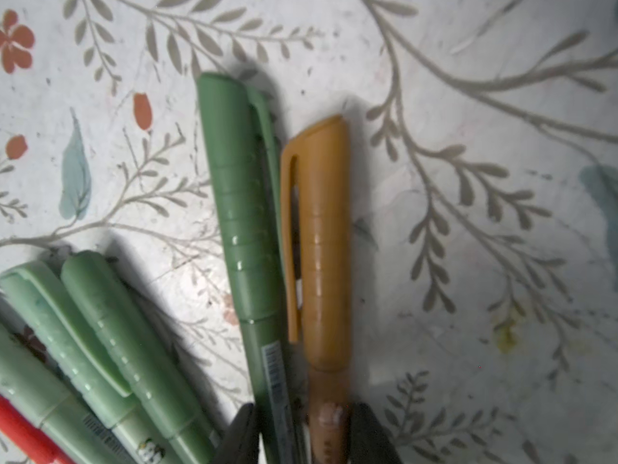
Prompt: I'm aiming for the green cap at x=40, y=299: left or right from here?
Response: left

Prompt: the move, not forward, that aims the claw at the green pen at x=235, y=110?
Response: left: 19 mm / up: 79 mm

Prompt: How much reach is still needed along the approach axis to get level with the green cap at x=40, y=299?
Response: 16 mm

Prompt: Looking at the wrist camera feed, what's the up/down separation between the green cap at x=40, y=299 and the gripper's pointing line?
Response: up: 29 mm

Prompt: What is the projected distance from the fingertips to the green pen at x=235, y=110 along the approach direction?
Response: 20 mm

